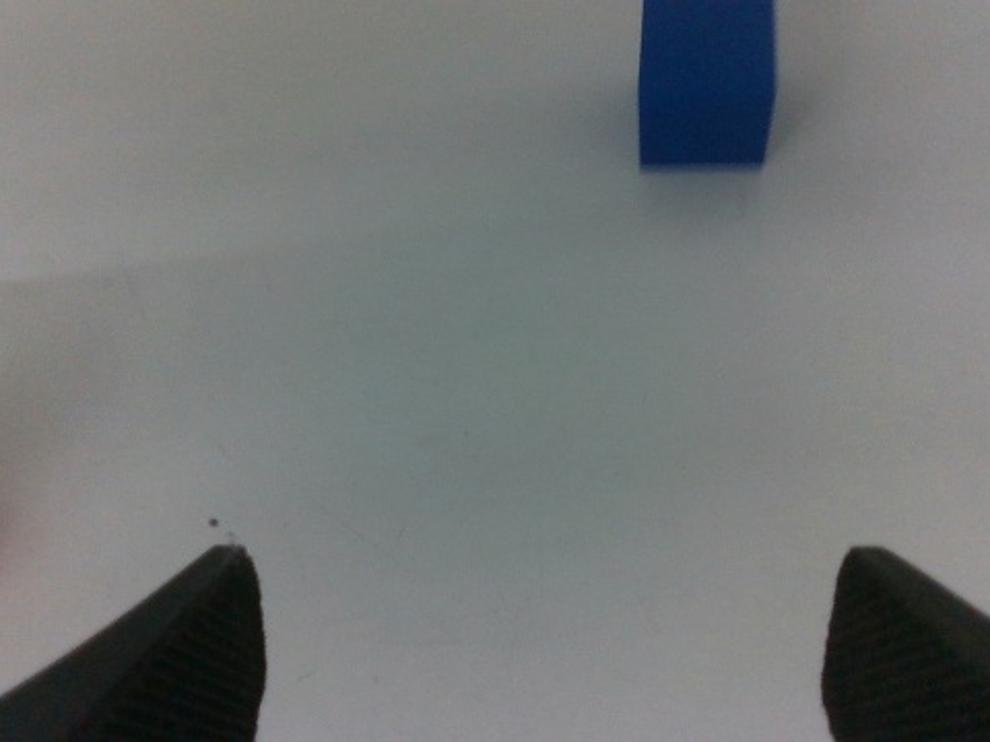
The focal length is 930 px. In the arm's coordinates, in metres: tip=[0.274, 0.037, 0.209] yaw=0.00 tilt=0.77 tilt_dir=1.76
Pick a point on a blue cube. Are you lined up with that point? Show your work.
Blue cube: at (706, 77)
Where the gripper would land, going straight down: (623, 709)
Gap right in the picture ≈ 0.042 m
Gap up in the picture ≈ 0.217 m
Picture right, in the arm's axes = (cos(yaw), sin(yaw)) = (cos(0.00), sin(0.00)) = (1.000, 0.000)
Picture up, in the arm's axes = (-sin(yaw), cos(yaw)) = (0.000, 1.000)
Move = gap right × picture right + gap up × picture up = 0.042 × (1.000, 0.000) + 0.217 × (0.000, 1.000) = (0.042, 0.217) m
Goal = tip + move = (0.274, 0.037) + (0.042, 0.217) = (0.316, 0.254) m
Length of the move = √(0.042² + 0.217²) = 0.221 m
Lined up (within 0.02 m)? 0.221 ≥ 0.02, so no
